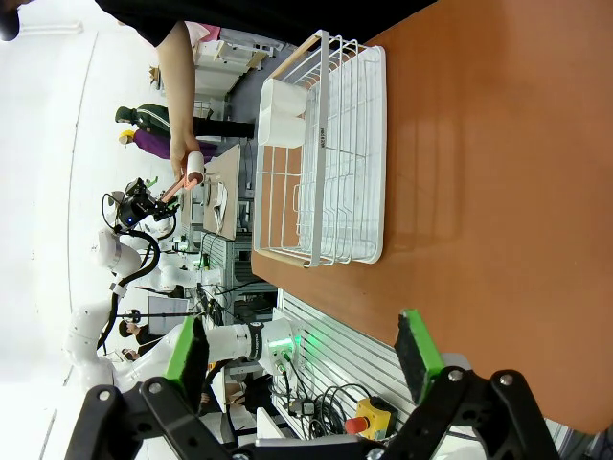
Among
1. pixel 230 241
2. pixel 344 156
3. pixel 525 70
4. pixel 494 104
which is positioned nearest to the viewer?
pixel 525 70

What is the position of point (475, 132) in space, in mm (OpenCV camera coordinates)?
(234, -145, 428)

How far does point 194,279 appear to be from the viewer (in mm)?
2349

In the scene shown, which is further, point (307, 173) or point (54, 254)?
point (54, 254)

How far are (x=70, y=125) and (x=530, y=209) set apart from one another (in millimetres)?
4079

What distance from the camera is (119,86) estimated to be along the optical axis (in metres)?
3.235

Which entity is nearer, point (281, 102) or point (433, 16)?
point (433, 16)

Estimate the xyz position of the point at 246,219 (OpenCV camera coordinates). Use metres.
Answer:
(-0.407, -0.114, 2.309)

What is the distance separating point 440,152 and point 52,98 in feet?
13.461

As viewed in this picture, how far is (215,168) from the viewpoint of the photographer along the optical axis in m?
2.514

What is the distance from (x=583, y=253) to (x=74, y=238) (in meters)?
4.012

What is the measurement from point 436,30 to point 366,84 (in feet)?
0.662

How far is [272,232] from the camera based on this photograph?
1.105 metres

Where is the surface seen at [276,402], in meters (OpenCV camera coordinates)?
(-0.120, 0.644, 1.245)

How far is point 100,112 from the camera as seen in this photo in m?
3.169

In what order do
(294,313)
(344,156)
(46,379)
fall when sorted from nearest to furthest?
(344,156)
(294,313)
(46,379)

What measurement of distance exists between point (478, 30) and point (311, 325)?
35.01 inches

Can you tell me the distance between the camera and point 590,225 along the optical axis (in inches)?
11.16

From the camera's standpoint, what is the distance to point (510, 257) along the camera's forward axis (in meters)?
0.382

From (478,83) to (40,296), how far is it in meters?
4.183

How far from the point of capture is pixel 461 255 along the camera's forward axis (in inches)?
17.96

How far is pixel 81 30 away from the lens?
2.901 m

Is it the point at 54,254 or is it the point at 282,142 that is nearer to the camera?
the point at 282,142
